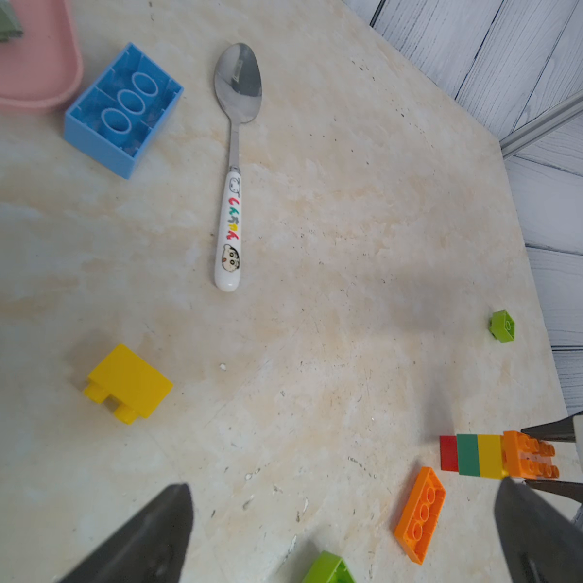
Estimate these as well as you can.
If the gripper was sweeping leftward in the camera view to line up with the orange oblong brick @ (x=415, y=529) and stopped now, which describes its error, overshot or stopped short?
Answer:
Overshot
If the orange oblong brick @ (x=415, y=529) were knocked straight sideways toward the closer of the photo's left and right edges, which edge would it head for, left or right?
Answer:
Right
